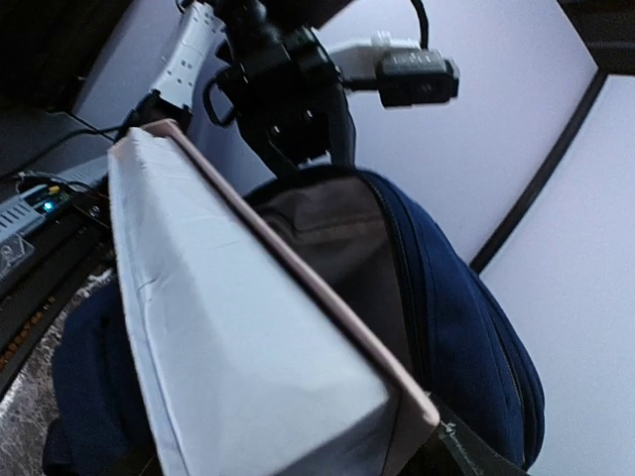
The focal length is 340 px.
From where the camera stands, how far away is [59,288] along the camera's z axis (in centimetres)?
24.3

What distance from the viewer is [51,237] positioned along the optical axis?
278 mm

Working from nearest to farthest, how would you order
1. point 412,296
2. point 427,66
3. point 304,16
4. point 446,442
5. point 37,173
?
point 446,442
point 412,296
point 427,66
point 304,16
point 37,173

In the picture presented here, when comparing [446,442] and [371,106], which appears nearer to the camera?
[446,442]

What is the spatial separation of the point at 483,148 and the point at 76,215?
80.1cm

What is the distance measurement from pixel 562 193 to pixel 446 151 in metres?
0.335

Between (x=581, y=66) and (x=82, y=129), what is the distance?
1226mm

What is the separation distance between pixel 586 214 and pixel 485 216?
26.5 centimetres

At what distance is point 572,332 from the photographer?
511 millimetres

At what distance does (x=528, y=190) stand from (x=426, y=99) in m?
0.749

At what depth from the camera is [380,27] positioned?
0.568m

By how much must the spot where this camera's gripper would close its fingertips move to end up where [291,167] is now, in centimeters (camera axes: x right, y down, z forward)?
(-1.0, -9.2, 9.2)

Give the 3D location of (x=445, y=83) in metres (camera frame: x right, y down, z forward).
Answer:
(0.087, -0.098, 0.188)

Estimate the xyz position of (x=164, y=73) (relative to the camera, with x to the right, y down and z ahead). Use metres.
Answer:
(-0.184, -0.211, 0.373)

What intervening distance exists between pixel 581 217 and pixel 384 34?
1.949 feet

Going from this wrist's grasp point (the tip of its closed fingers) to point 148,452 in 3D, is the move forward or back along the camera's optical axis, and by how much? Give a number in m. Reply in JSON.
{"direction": "back", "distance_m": 0.035}

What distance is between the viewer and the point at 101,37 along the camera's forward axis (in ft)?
1.573

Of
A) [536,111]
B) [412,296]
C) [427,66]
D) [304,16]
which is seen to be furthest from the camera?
[536,111]

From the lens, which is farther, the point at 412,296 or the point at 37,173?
the point at 37,173

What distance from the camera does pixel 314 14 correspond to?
0.710 ft

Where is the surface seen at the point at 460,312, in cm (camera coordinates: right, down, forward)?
(5.2, 2.5, 10.6)

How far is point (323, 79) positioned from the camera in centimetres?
17.9

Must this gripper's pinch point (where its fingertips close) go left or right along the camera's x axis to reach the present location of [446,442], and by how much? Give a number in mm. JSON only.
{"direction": "right", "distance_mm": 31}

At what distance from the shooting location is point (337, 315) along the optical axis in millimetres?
79

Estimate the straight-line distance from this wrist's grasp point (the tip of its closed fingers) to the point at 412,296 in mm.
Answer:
50

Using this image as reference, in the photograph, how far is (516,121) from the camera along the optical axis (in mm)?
691

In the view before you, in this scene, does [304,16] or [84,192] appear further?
[84,192]
